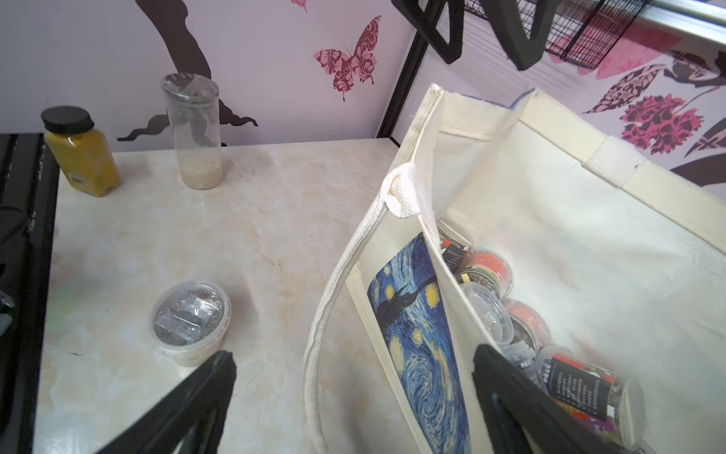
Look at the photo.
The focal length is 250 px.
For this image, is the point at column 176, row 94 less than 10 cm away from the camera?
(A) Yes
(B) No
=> (B)
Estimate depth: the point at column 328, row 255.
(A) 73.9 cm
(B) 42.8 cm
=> (B)
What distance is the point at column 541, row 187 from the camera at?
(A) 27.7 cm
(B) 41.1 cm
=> (A)
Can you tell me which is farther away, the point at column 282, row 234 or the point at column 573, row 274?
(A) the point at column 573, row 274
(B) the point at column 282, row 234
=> (B)
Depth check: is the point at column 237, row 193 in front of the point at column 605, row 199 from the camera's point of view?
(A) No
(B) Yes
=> (A)
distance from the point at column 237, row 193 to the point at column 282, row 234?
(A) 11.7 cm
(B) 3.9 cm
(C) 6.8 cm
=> (A)
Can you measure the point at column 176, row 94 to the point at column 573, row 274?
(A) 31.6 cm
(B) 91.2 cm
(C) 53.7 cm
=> (C)
